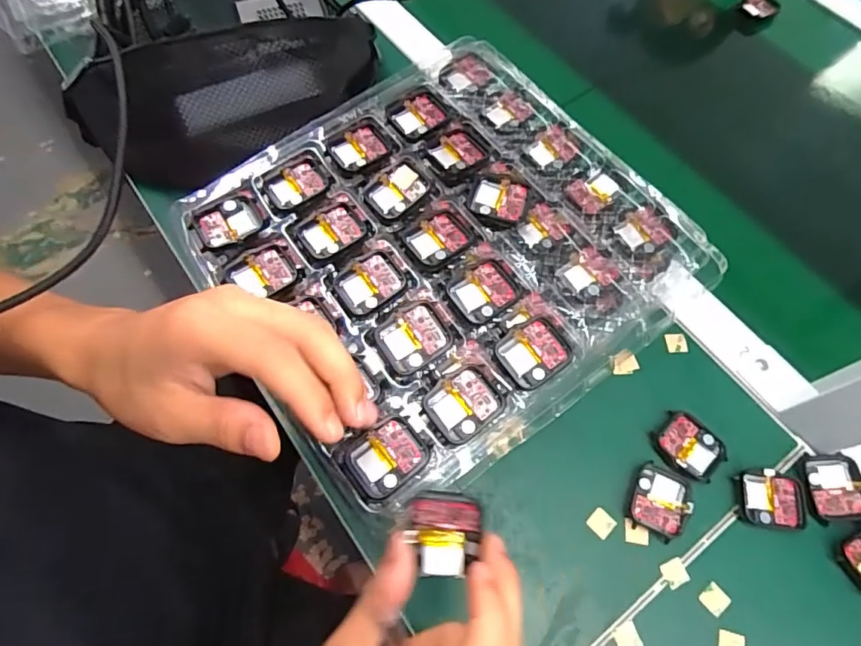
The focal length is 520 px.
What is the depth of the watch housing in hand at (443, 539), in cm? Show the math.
Edges: (442, 491), (442, 577)
Physical size ≈ 4.3 cm
Size in the image = 577 - 491 = 86 px
Depth = focal length * physical size / size in the image = 520 * 4.3 / 86 = 26.0 cm
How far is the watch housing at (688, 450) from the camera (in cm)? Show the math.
Edges: (651, 432), (709, 480)
Physical size ≈ 5.4 cm
Size in the image = sqrt((709 - 651)^2 + (480 - 432)^2) = 75 px
Depth = focal length * physical size / size in the image = 520 * 5.4 / 75 = 37.4 cm
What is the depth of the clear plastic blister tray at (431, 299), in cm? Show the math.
Edges: (299, 451), (689, 216)
Physical size ≈ 31.8 cm
Size in the image = sqrt((689 - 299)^2 + (451 - 216)^2) = 455 px
Depth = focal length * physical size / size in the image = 520 * 31.8 / 455 = 36.3 cm
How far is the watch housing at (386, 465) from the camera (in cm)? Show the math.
Edges: (354, 485), (414, 434)
Physical size ≈ 4.6 cm
Size in the image = sqrt((414 - 354)^2 + (485 - 434)^2) = 79 px
Depth = focal length * physical size / size in the image = 520 * 4.6 / 79 = 30.3 cm
